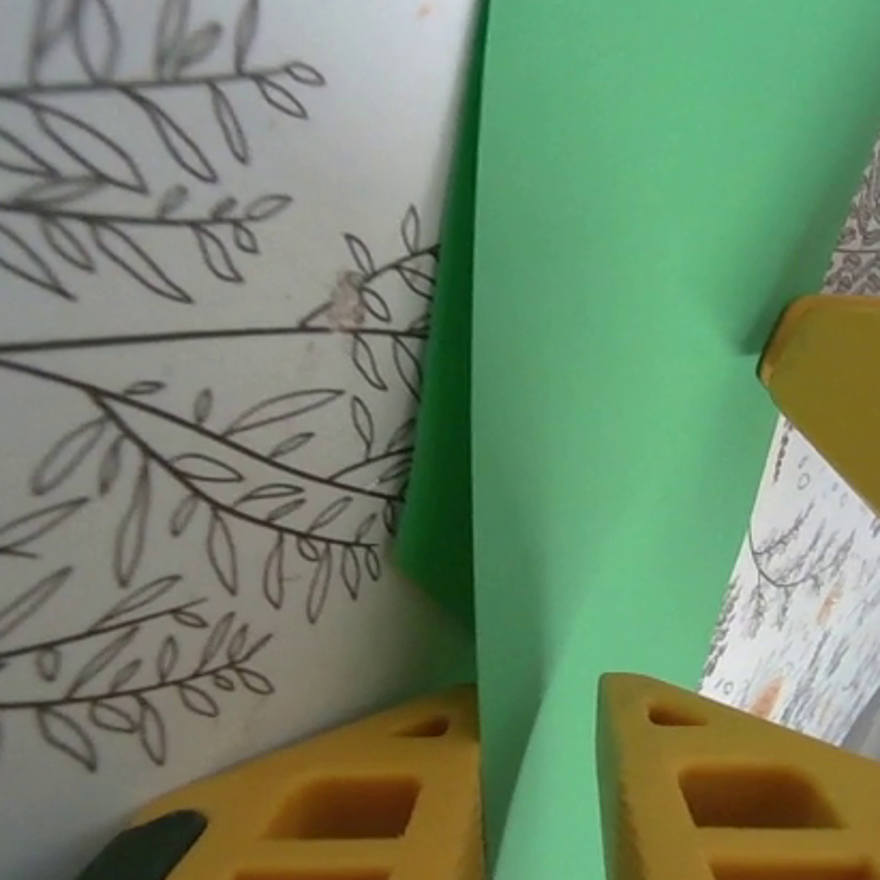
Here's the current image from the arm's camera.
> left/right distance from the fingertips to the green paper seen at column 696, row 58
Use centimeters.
right 1.4 centimeters
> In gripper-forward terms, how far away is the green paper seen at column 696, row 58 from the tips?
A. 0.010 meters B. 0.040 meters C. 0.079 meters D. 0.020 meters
D
